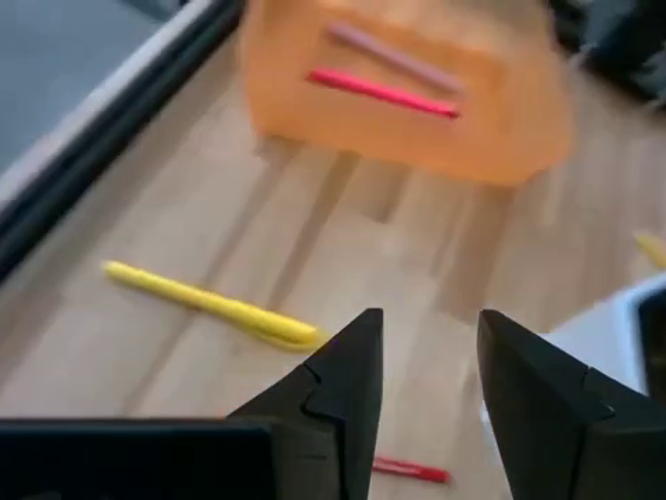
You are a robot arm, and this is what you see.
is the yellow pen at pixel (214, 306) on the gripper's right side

no

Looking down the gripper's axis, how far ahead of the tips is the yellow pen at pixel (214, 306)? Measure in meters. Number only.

0.149

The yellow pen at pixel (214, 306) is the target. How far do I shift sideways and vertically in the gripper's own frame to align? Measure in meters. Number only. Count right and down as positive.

-0.122, 0.068

